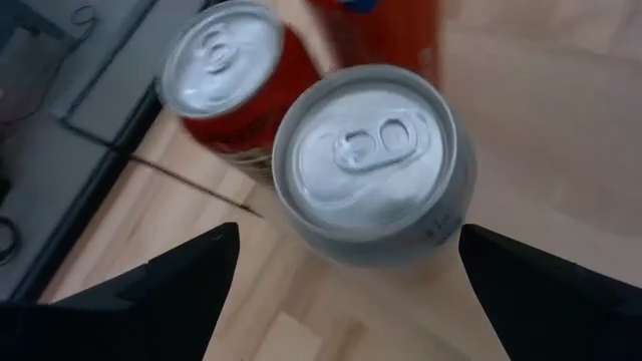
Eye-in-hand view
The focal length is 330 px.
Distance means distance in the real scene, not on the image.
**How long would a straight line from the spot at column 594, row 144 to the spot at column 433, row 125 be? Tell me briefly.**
approx 157 mm

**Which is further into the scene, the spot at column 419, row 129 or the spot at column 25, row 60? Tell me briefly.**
I think the spot at column 25, row 60.

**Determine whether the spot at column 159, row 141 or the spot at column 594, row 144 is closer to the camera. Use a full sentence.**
The spot at column 594, row 144 is closer to the camera.

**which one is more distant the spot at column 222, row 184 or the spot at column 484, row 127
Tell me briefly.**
The spot at column 222, row 184 is deeper.

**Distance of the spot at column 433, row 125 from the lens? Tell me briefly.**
The depth is 81 mm.

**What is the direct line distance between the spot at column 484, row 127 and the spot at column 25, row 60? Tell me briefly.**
Best guess: 3008 mm.

